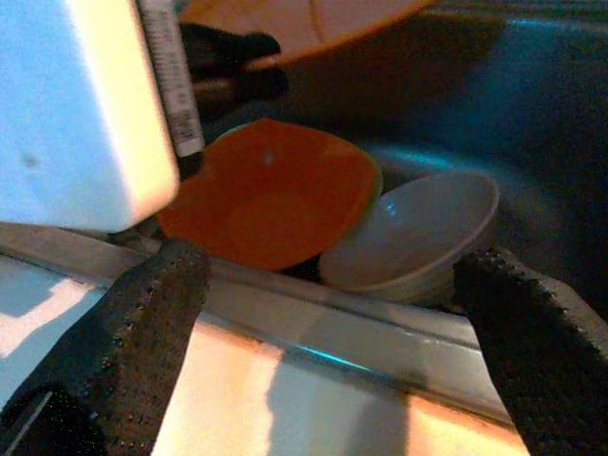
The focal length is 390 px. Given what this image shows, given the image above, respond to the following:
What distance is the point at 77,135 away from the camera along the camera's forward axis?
6.2 cm

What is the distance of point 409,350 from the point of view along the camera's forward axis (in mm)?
114

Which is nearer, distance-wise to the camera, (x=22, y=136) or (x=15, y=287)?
(x=22, y=136)

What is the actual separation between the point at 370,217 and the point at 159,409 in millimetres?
305

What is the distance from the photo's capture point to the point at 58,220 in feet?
0.241

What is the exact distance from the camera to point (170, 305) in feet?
0.254

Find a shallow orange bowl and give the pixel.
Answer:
(272, 196)

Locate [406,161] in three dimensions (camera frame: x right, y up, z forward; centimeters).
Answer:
(11.8, 7.0, 43.5)

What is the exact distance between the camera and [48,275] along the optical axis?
6.12 inches

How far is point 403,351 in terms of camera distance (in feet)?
0.375

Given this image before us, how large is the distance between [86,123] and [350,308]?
0.313 ft

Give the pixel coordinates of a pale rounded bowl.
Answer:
(418, 229)

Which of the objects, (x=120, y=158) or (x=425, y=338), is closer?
(x=120, y=158)

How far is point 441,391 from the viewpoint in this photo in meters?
0.105

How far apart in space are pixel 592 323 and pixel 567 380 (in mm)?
11

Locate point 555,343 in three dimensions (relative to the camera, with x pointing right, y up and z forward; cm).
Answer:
(4.5, -2.1, 6.7)

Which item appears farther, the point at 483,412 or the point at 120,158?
the point at 483,412

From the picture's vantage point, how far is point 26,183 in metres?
0.071

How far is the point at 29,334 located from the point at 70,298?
0.017 metres
